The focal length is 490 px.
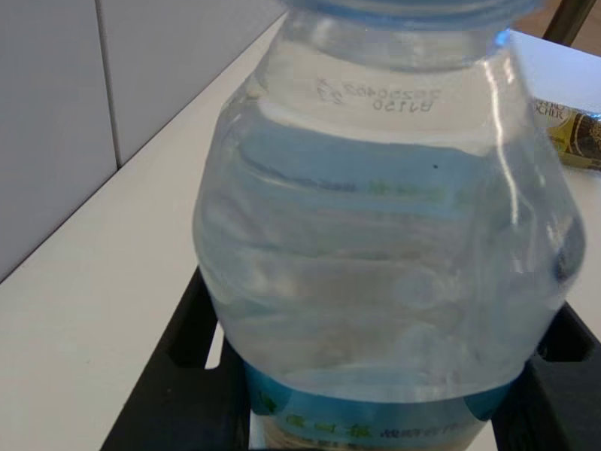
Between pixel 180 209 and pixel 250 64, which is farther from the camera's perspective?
pixel 250 64

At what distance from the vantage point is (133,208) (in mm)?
250

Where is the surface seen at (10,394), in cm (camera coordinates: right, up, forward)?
(-10.7, -6.2, 18.2)

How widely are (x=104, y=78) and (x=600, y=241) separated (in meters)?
0.278

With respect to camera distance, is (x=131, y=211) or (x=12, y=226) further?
(x=131, y=211)

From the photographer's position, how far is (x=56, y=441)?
17.2 centimetres

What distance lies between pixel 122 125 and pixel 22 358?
11.9 centimetres

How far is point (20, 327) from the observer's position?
0.659 feet

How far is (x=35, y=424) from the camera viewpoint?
175 mm

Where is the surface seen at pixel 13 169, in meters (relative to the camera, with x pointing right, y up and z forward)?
(-0.110, 0.021, 0.192)

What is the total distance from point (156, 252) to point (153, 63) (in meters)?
0.099

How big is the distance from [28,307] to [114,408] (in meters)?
0.062

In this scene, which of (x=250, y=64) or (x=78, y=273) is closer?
(x=78, y=273)

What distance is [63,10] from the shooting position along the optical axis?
0.606 ft

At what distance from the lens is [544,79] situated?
41.5 centimetres

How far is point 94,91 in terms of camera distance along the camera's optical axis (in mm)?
220

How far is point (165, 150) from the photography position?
0.923 ft
